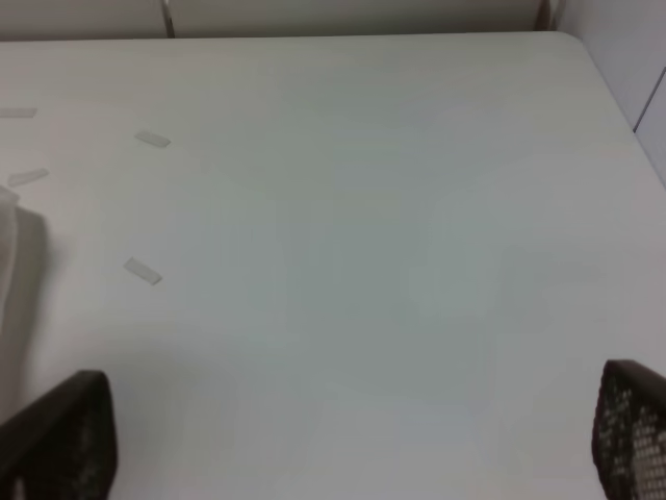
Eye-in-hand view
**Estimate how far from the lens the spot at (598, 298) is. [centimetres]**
45.7 centimetres

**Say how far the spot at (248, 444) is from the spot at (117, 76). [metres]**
0.400 metres

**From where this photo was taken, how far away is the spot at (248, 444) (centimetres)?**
37.8 centimetres

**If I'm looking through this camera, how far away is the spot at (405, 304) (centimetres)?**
44.8 centimetres

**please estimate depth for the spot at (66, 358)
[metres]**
0.411 metres

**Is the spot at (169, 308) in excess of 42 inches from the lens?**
No

